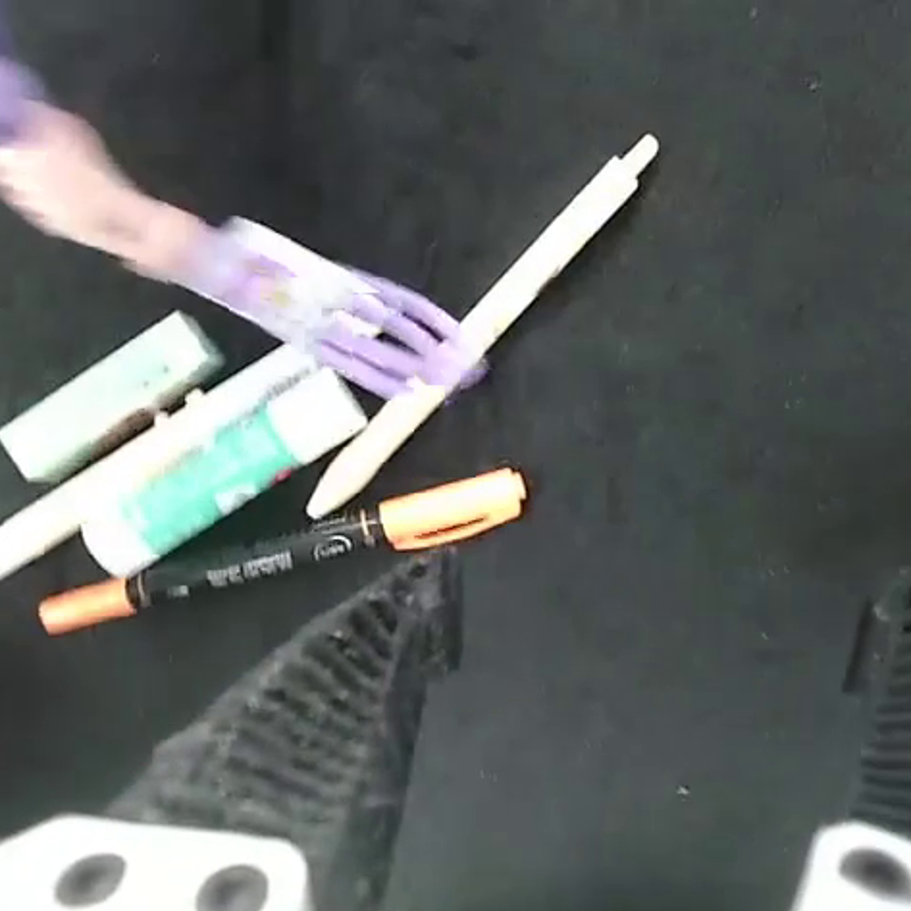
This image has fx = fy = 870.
Judging from the image, the eraser near (116, 395) is about 6.4 cm long.
The width across the eraser near (116, 395) works out to 2.1 cm.
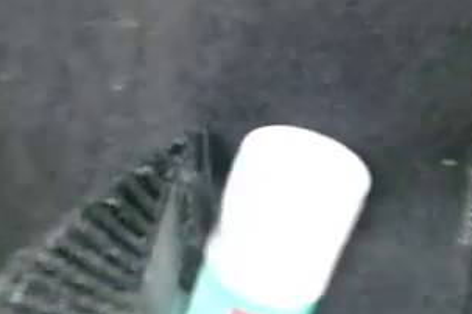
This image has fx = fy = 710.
The width across the white cap near (296, 187) works out to 2.2 cm.
